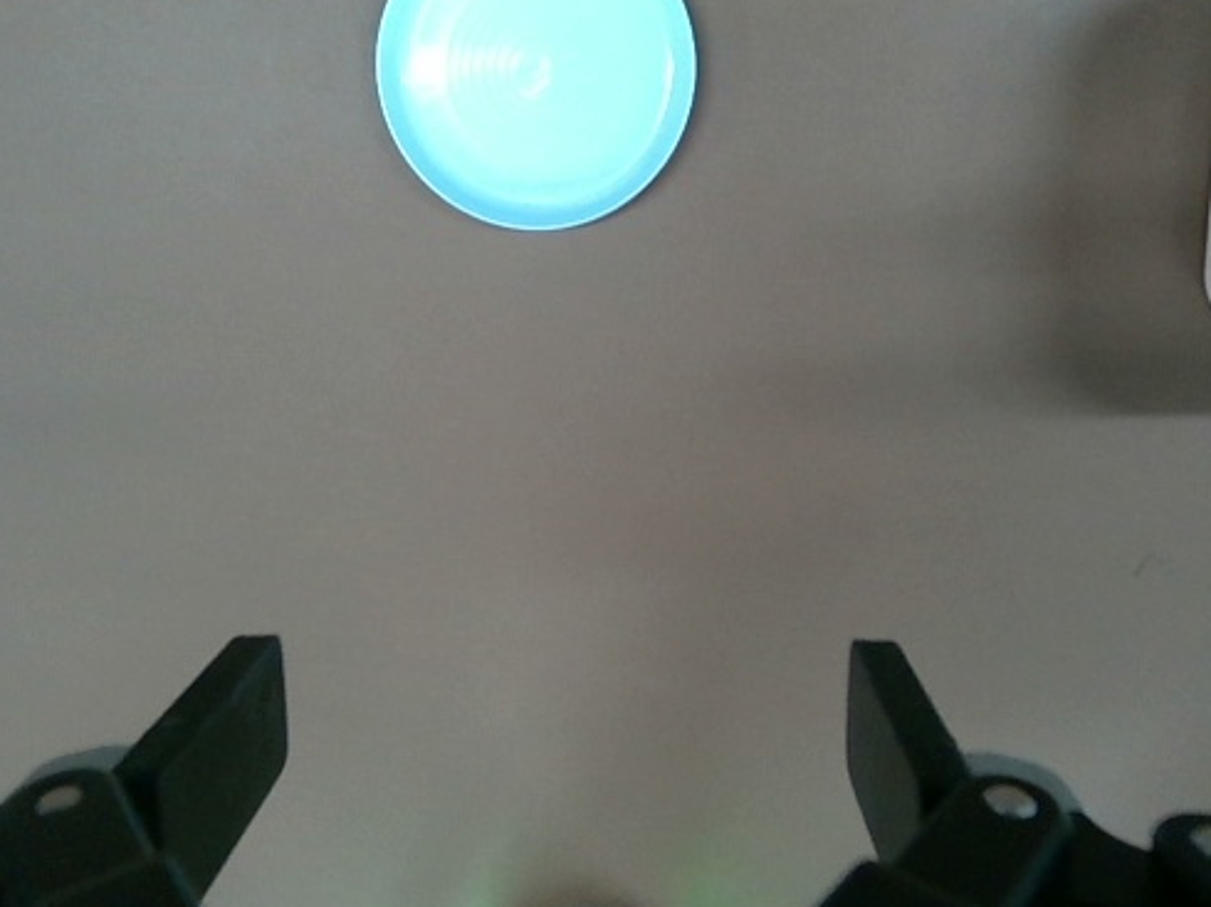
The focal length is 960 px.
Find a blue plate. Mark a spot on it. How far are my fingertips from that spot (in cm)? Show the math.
Where the fingertips would meet: at (565, 694), depth ~ 16.4 cm
Blue plate: at (532, 38), depth ~ 55.8 cm
Forward = object depth - fingertip depth = 55.8 - 16.4 = 39.4 cm
Right of the fingertips ~ -4.4 cm
Down from the fingertips ~ -23.3 cm
Total distance = sqrt(forward**2 + right**2 + down**2) = sqrt(39.4**2 + (-4.4)**2 + (-23.3)**2) = 46.0 cm
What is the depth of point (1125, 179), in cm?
57.3
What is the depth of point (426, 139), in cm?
56.9
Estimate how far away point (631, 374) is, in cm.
60.9
